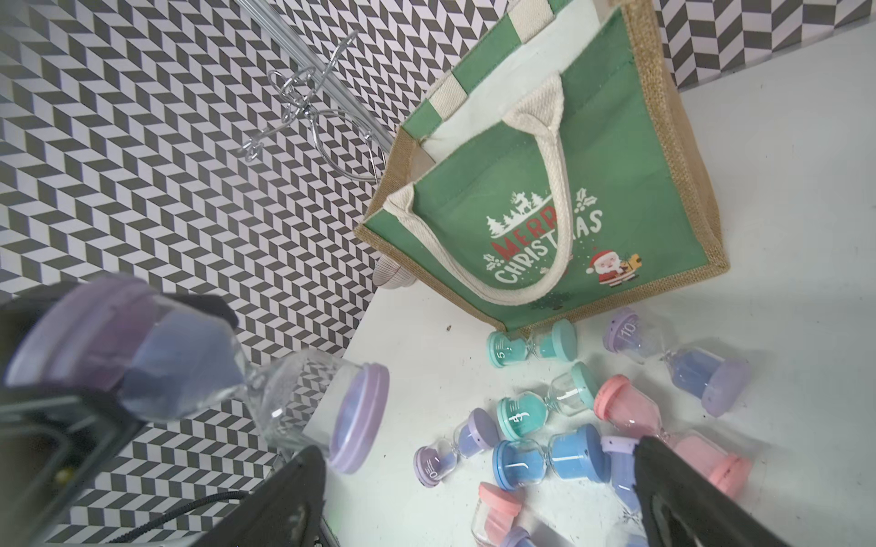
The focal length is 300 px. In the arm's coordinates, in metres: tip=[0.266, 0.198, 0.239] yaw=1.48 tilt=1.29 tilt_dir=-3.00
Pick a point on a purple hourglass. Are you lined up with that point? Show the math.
Purple hourglass: at (190, 373)
Where the gripper would land, going straight down: (654, 538)
Error right in the picture ≈ -0.059 m
Error up in the picture ≈ 0.017 m
Picture right, in the arm's axes = (cos(yaw), sin(yaw)) = (cos(1.48), sin(1.48)) = (0.091, 0.996)
Picture up, in the arm's axes = (-sin(yaw), cos(yaw)) = (-0.996, 0.091)
Move = error right × picture right + error up × picture up = -0.059 × (0.091, 0.996) + 0.017 × (-0.996, 0.091) = (-0.022, -0.057) m
Goal = tip + move = (0.266, 0.198) + (-0.022, -0.057) = (0.244, 0.141) m
Length of the move = √((-0.022)² + (-0.057)²) = 0.061 m
Lined up (within 0.02 m)? 0.061 ≥ 0.02, so no
